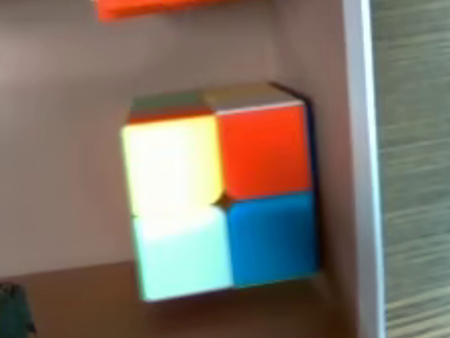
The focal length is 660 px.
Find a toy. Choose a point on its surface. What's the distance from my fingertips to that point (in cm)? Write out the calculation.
Where the fingertips would meet: at (253, 314), depth ≈ 9.5 cm
Toy: at (215, 143), depth ≈ 17.4 cm
Ahead = object depth - fingertip depth = 17.4 - 9.5 = 7.9 cm
Right of the fingertips ≈ -1.1 cm
Down from the fingertips ≈ -1.8 cm
Total distance = √(ahead² + right² + down²) = √(7.9² + (-1.1)² + (-1.8)²) = 8.2 cm
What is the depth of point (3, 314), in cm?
8.7
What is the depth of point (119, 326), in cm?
17.9
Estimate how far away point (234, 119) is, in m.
0.17
